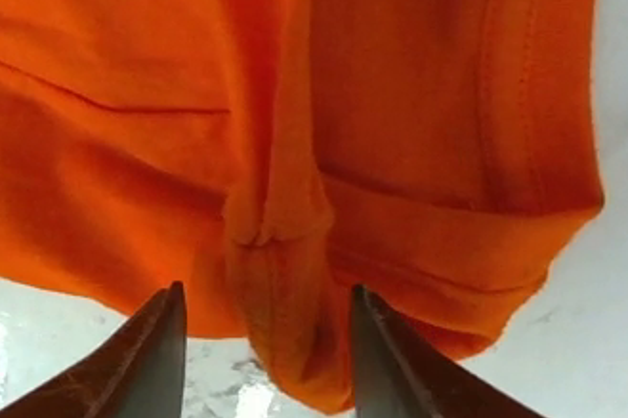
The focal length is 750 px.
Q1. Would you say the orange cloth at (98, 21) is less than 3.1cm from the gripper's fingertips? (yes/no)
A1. No

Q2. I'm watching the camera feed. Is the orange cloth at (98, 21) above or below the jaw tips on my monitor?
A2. Above

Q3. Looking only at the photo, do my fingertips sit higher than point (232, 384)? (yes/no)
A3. Yes

